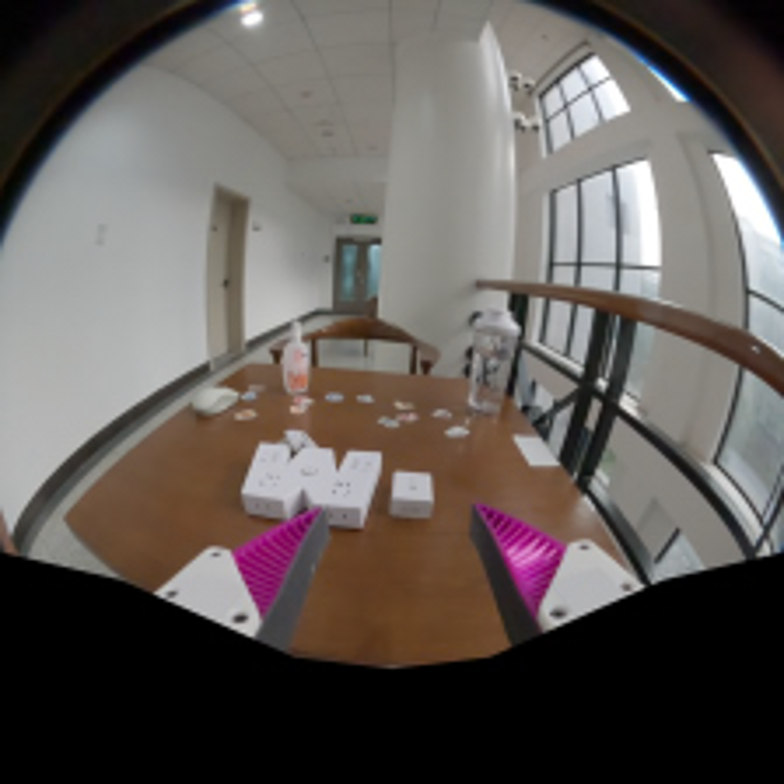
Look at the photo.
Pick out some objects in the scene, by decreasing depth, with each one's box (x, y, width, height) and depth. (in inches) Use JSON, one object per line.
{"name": "wooden chair", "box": [270, 315, 171, 59], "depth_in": 50.4}
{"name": "clear plastic bottle", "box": [284, 322, 28, 74], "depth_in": 23.1}
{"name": "clear plastic bottle", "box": [469, 308, 53, 105], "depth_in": 20.9}
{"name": "white computer mouse", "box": [192, 388, 46, 28], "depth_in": 19.3}
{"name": "white paper card", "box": [514, 434, 46, 32], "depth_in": 18.6}
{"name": "white cube socket", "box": [388, 472, 46, 46], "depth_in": 12.4}
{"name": "white cube socket", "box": [308, 452, 74, 76], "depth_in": 11.7}
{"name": "white cube socket", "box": [539, 539, 105, 91], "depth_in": 2.6}

